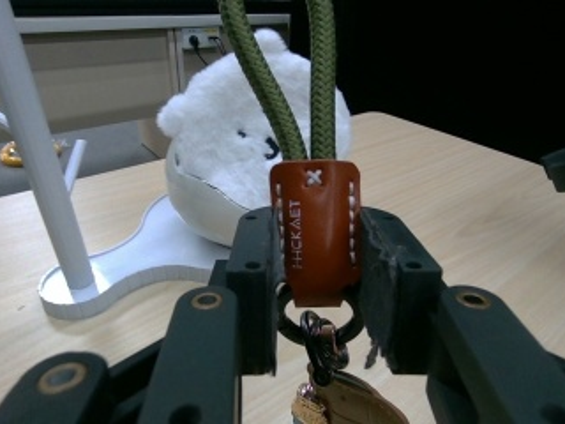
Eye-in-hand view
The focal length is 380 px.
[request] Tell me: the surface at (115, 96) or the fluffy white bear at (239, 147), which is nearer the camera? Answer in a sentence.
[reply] Of the surface at (115, 96) and the fluffy white bear at (239, 147), the camera is closer to the fluffy white bear at (239, 147).
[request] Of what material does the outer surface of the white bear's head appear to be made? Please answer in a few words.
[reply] Soft, plush fabric
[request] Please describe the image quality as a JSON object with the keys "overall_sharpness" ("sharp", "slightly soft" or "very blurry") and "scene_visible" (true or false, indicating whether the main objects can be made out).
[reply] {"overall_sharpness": "slightly soft", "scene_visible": true}
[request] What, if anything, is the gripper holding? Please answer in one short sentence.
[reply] The gripper is holding the brown tab of a keychain with a green cord loop.
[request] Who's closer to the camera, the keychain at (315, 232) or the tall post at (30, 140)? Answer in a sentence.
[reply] Looking at the keychain at (315, 232) and the tall post at (30, 140), the camera sits closer to the keychain.
